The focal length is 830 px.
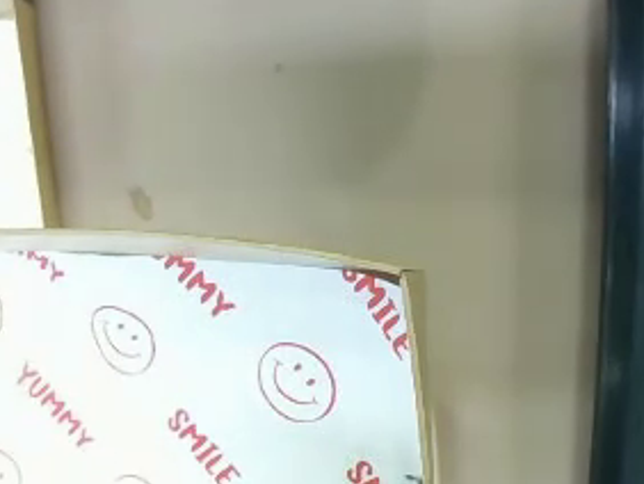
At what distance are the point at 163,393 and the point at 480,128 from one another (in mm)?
239

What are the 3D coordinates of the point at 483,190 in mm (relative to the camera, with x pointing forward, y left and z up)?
(370, -72, 24)

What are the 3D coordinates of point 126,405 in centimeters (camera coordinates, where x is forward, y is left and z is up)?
(16.7, 4.1, -3.3)

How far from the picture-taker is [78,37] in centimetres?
39.7

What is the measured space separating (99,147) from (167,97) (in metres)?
0.046

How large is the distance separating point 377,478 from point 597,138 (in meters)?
0.244

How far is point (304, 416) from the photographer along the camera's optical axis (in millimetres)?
156

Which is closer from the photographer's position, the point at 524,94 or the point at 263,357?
the point at 263,357

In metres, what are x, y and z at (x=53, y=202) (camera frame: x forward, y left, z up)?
(0.421, 0.141, 0.023)

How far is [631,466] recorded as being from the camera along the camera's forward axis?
14.93 inches

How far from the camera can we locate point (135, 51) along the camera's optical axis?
0.392 m

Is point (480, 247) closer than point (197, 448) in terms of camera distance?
No

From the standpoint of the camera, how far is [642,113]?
33.9 centimetres

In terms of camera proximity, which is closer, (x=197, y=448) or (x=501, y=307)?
(x=197, y=448)

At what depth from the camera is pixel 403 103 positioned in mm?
369

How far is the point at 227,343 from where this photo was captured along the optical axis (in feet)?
0.517

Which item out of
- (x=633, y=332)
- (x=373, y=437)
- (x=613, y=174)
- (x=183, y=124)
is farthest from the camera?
(x=183, y=124)

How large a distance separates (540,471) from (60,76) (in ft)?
1.036

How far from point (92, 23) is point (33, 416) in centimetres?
26.8

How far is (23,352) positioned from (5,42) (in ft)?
0.937

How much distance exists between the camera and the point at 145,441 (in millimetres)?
167

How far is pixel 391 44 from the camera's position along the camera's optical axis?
1.193 ft

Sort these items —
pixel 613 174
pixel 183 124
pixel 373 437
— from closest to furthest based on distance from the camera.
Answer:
pixel 373 437
pixel 613 174
pixel 183 124
